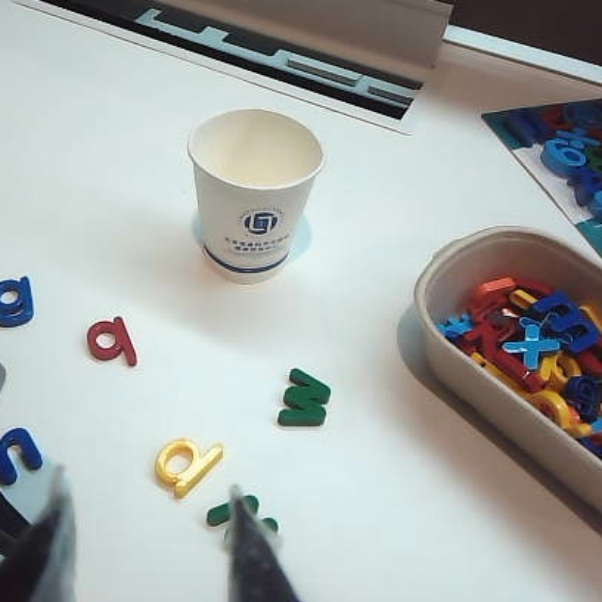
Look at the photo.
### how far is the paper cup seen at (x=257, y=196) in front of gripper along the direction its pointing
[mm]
approx. 249 millimetres

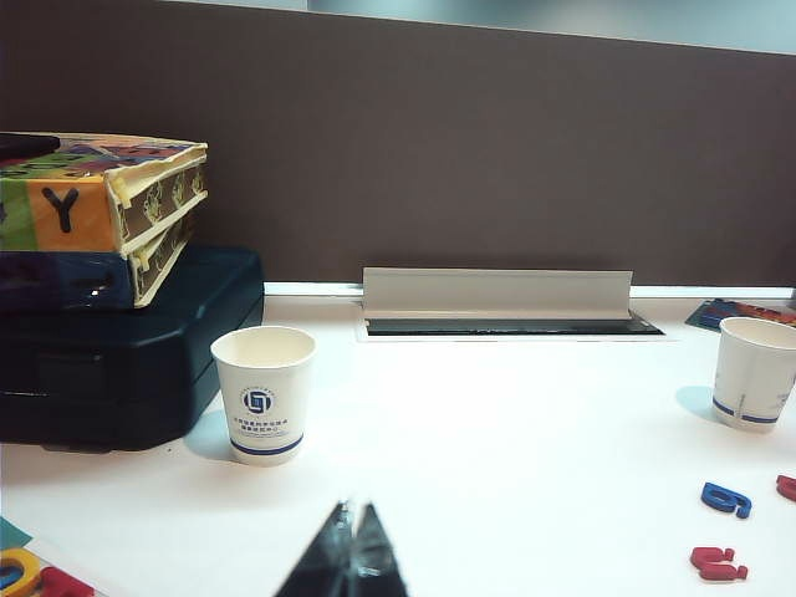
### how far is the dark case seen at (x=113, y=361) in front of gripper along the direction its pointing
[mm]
approx. 261 millimetres

